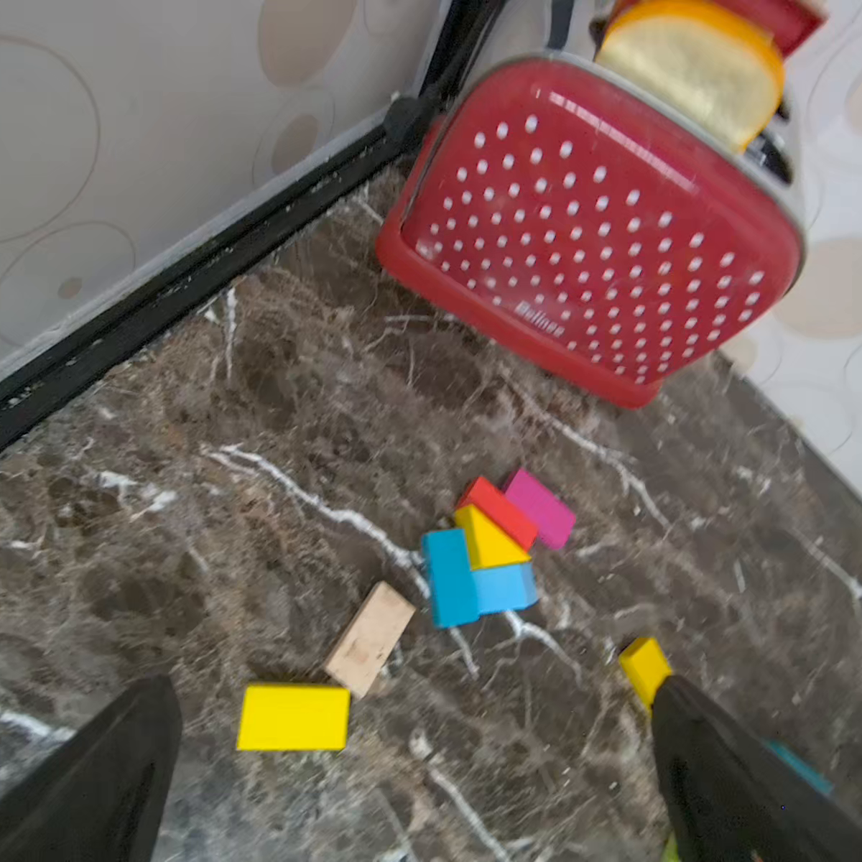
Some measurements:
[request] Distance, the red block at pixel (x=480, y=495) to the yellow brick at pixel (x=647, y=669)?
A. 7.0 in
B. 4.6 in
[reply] A
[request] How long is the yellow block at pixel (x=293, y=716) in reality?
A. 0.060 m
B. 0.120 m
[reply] A
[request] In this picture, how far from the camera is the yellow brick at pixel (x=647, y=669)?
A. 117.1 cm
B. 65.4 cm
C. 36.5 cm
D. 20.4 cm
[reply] C
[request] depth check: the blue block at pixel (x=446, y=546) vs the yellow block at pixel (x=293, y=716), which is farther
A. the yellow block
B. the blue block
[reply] B
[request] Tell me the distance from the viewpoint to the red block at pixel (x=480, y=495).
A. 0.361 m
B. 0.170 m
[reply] A
